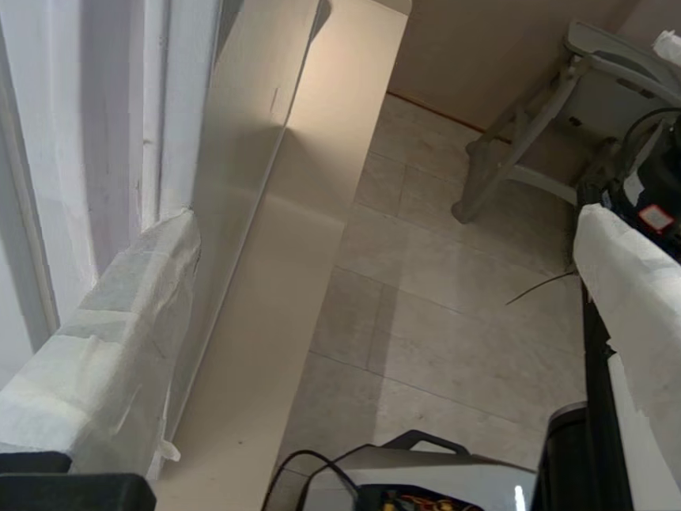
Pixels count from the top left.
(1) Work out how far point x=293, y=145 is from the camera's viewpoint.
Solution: Approx. 0.558 metres
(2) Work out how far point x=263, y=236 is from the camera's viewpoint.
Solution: Approx. 0.464 metres
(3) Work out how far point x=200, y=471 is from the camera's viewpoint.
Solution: Approx. 0.326 metres
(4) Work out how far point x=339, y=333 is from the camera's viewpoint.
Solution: Approx. 1.336 metres
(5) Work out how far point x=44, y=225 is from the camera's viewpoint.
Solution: Approx. 0.152 metres
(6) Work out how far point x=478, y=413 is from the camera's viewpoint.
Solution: Approx. 1.356 metres
